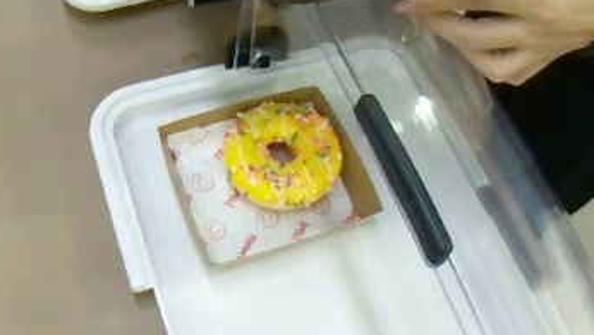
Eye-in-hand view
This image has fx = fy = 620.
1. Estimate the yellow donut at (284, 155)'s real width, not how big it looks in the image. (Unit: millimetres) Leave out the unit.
91
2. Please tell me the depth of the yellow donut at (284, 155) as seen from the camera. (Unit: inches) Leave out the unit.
19.3
